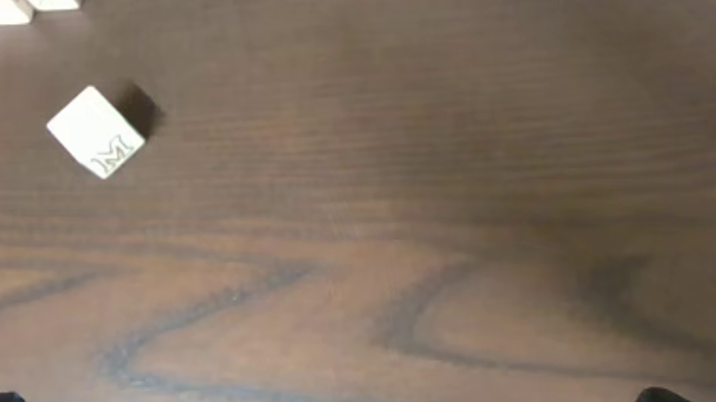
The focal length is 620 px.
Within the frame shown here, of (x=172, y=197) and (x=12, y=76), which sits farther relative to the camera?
(x=12, y=76)

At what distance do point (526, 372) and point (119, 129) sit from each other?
229 mm

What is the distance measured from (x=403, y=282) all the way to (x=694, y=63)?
0.614ft

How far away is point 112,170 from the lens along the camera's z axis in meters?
0.32

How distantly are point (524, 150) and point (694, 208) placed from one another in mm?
83

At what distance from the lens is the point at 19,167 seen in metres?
0.33

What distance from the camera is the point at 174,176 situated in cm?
32.0

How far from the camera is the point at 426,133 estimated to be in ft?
1.05

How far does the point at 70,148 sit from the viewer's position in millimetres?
299

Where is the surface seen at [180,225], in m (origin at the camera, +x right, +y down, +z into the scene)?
(-0.092, 0.013, 0.312)

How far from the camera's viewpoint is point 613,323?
0.942 feet

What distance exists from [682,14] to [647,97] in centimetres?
5.3

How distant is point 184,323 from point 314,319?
6.5 cm

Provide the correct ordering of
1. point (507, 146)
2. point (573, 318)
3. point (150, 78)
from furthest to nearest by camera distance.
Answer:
1. point (150, 78)
2. point (507, 146)
3. point (573, 318)

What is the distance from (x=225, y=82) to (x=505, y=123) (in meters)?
0.15

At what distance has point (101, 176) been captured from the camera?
316mm

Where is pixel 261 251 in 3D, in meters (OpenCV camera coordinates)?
(-0.049, 0.026, 0.306)

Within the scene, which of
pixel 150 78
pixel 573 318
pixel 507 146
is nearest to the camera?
pixel 573 318

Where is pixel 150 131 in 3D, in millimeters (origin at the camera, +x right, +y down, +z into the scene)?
(-114, -38, 329)

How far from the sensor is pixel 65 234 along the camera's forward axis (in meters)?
0.31

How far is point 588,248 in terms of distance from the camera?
0.30m

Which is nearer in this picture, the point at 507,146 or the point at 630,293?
the point at 630,293
